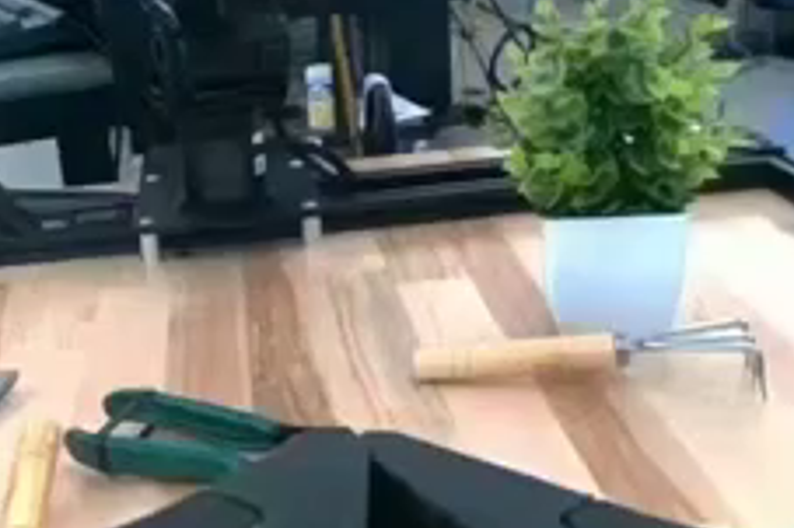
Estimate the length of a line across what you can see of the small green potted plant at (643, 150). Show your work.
Actual size ~ 9.7 cm
Edge pixels: (507, 158), (727, 146)
Size in the image = sqrt((727 - 507)**2 + (158 - 146)**2) = 220 px
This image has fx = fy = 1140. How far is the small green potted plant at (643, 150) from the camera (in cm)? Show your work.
Depth = focal length * actual size / size in the image = 1140 * 9.7 / 220 = 50.3 cm
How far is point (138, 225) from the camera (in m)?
0.751
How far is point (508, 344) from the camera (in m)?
0.532
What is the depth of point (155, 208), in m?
0.765
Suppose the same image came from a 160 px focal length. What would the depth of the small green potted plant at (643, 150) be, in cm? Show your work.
Depth = focal length * actual size / size in the image = 160 * 9.7 / 220 = 7.1 cm
